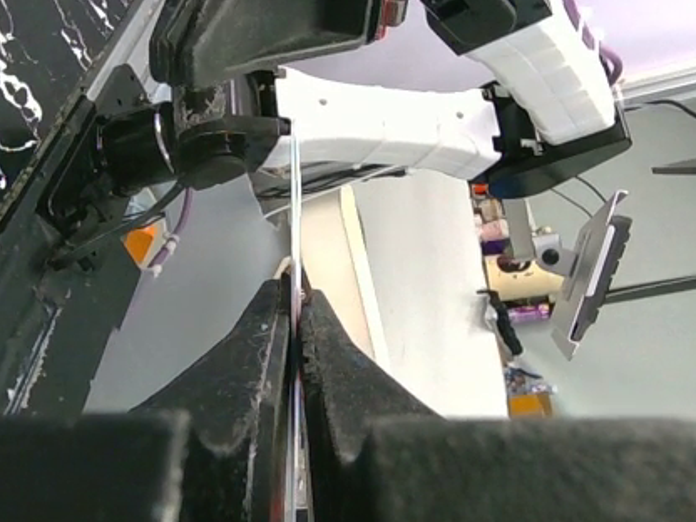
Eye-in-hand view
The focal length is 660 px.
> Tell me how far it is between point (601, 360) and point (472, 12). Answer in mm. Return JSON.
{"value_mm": 2907}
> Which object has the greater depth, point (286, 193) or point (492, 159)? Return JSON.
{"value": "point (286, 193)"}
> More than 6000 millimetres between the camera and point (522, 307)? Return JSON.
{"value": false}
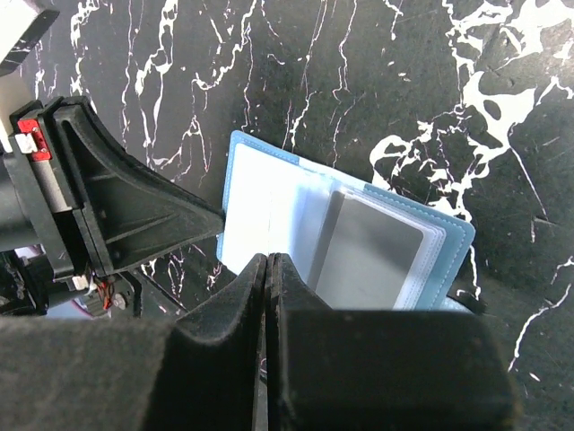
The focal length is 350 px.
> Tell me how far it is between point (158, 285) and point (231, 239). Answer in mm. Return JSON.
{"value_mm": 145}
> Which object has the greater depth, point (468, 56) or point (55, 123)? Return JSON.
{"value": "point (55, 123)"}
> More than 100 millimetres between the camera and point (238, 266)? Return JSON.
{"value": true}
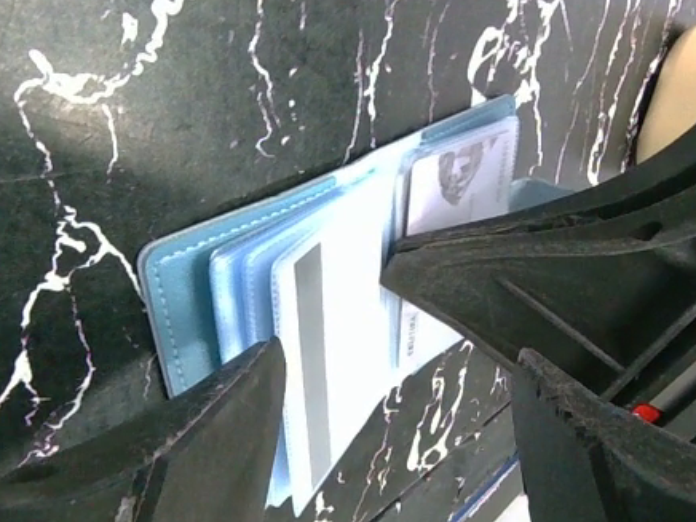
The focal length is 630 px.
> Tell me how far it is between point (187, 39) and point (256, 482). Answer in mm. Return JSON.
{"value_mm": 90}
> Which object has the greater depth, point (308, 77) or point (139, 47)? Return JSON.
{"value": "point (308, 77)"}
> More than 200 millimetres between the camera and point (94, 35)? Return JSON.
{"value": false}
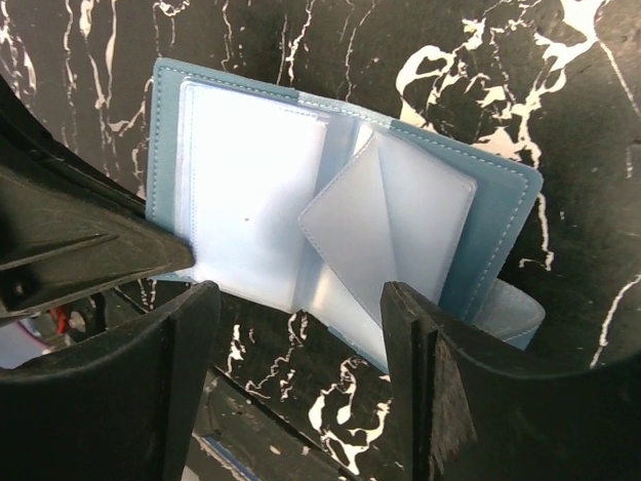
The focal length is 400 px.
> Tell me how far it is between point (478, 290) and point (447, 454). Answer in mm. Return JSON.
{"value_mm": 71}
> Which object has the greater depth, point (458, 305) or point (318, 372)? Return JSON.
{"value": "point (318, 372)"}
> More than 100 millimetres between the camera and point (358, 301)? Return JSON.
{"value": true}
